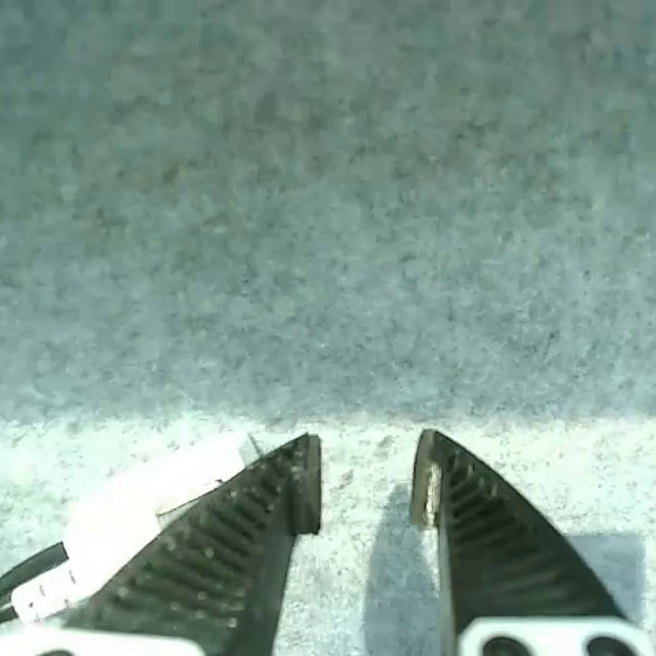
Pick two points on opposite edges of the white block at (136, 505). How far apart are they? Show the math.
Physical span: about 8.1 cm
Edges: (14, 607), (225, 432)
Apparent span = sqrt((225 - 14)^2 + (607 - 432)^2) = 274 px
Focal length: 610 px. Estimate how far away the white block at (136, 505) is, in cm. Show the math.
Depth = focal length * physical span / apparent span = 610 * 8.1 / 274 = 18.0 cm
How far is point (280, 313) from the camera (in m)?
0.17
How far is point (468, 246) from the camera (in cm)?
17.2
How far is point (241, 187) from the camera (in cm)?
17.0
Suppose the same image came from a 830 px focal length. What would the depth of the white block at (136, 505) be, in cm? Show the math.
Depth = focal length * physical span / apparent span = 830 * 8.1 / 274 = 24.5 cm
